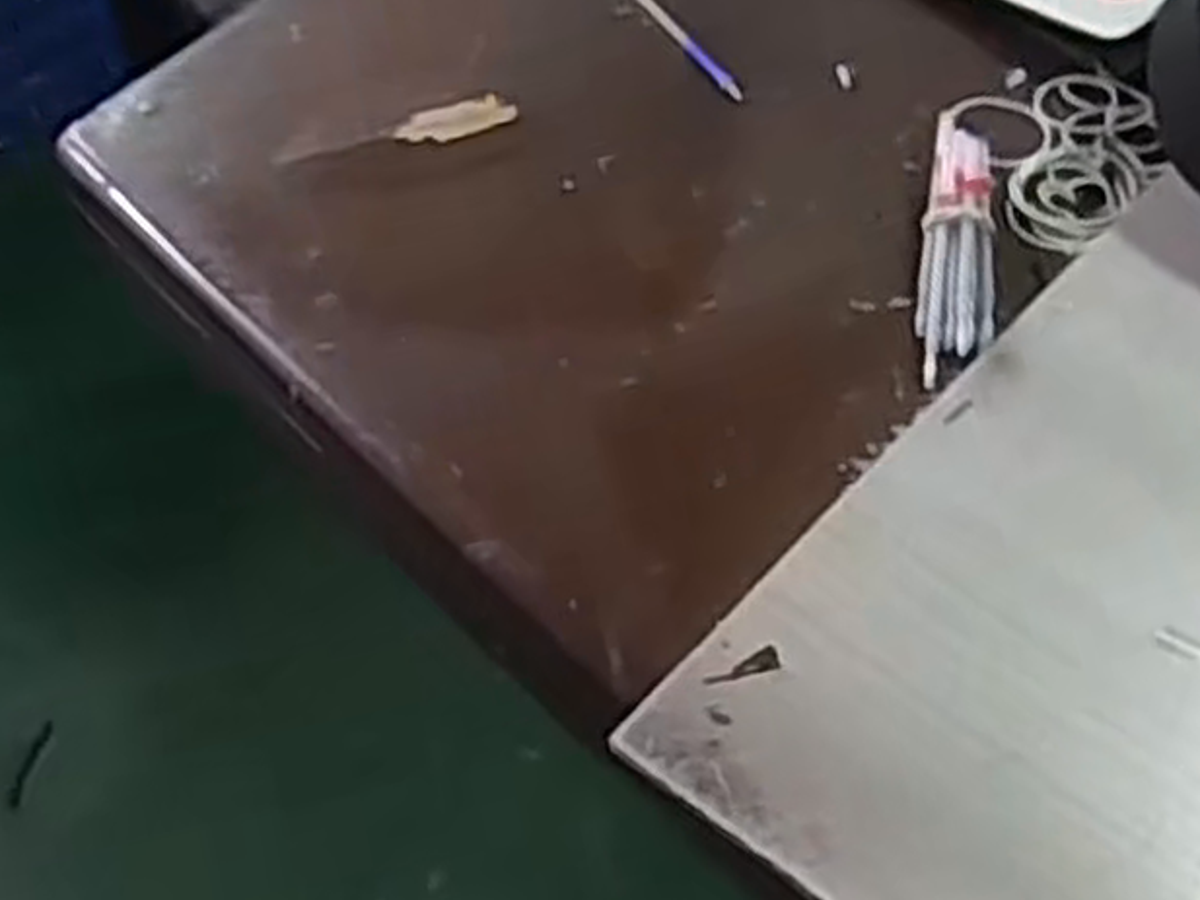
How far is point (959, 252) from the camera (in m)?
0.595
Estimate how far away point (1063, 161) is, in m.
0.637
